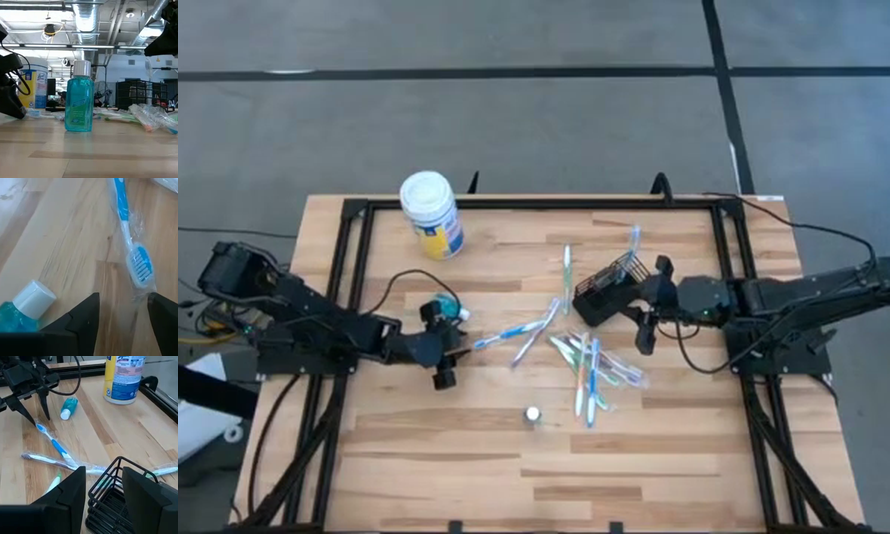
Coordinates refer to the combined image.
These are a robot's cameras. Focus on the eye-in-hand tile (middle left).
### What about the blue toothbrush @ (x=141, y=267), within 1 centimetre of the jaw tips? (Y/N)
N

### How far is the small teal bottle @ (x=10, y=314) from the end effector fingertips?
3.0 inches

